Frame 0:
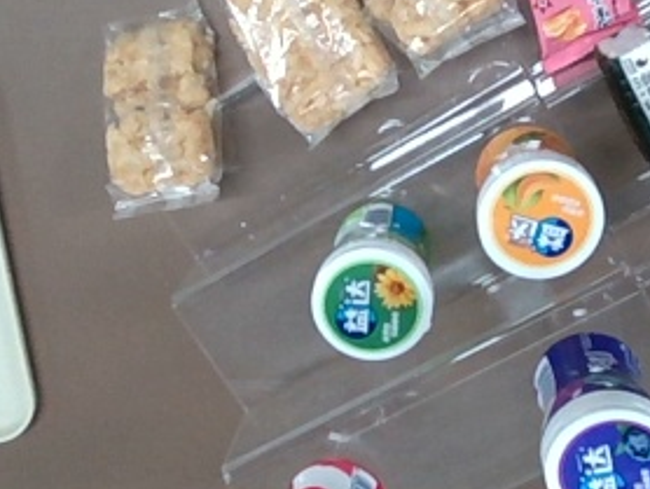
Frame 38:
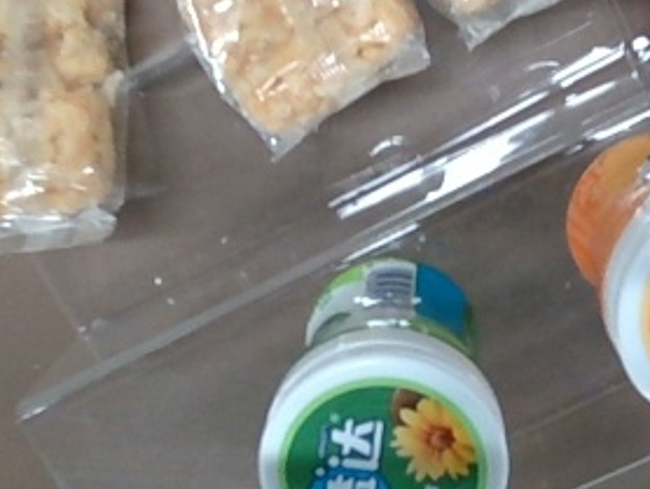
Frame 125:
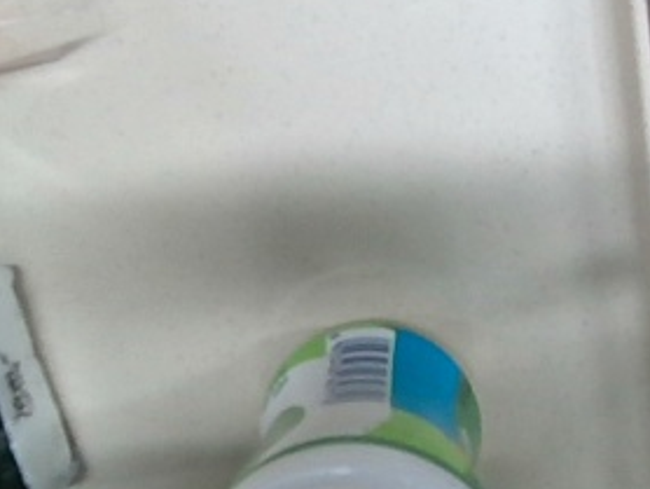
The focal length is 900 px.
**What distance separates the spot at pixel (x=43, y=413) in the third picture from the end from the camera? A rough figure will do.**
Close to 645 millimeters.

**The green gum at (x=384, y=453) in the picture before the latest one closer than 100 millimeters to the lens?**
no

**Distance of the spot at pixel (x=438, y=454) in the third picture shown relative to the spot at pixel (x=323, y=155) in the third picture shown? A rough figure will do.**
Just about 83 millimeters.

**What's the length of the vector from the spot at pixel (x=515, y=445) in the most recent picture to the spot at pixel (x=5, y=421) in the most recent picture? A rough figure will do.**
approx 117 millimeters

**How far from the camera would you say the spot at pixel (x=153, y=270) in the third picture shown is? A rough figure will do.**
Looks like 220 millimeters.

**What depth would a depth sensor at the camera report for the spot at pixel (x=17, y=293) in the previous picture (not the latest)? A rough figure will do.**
The depth is 383 millimeters.

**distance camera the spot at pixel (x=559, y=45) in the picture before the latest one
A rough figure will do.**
It's roughly 324 millimeters from the lens.

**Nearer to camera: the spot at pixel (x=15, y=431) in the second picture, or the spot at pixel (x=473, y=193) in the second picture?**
Going with the spot at pixel (x=473, y=193) in the second picture.

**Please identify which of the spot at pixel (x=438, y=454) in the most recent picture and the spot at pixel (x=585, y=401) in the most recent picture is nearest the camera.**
The nearer one is the spot at pixel (x=438, y=454) in the most recent picture.

